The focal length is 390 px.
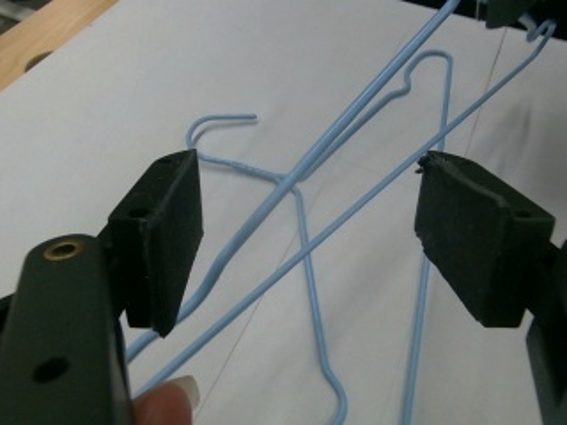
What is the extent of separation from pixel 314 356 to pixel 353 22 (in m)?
0.340

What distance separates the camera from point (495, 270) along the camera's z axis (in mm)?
81

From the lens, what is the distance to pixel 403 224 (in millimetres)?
278

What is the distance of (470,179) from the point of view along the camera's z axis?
92mm

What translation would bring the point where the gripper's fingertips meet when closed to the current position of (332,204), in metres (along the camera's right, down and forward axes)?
(0.031, -0.001, 0.178)

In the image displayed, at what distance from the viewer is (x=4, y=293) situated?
0.246 metres

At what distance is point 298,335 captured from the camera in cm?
23.5

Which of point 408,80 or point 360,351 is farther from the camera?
point 408,80

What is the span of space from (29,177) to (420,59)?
35.8 cm

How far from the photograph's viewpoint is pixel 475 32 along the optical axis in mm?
393

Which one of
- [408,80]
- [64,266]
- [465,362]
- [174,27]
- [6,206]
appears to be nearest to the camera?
[64,266]

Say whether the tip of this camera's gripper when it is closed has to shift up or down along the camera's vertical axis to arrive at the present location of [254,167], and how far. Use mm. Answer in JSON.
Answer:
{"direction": "up", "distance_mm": 31}

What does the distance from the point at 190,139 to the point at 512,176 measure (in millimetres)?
259

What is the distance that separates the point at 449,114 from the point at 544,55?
0.137 meters

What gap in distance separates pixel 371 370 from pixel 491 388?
7.0cm

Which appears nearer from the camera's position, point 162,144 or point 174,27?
point 162,144

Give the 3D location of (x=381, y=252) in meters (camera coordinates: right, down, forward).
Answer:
(0.068, 0.028, 0.266)

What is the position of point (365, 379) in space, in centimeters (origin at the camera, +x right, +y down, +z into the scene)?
(4.8, 9.7, 22.2)

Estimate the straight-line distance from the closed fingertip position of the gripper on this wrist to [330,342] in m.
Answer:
0.153

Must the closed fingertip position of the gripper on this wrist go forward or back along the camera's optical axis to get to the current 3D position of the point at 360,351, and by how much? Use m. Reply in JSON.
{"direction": "forward", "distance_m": 0.123}

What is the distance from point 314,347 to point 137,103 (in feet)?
0.835

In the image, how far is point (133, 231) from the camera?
3.00 inches

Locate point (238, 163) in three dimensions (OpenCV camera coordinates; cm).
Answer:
(-3.5, -3.8, 29.9)

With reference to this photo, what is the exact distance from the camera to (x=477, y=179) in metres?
0.092

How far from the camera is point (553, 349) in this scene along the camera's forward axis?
70mm

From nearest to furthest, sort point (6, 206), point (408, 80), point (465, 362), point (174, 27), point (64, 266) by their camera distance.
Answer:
point (64, 266) < point (465, 362) < point (6, 206) < point (408, 80) < point (174, 27)

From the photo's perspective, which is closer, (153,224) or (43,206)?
(153,224)
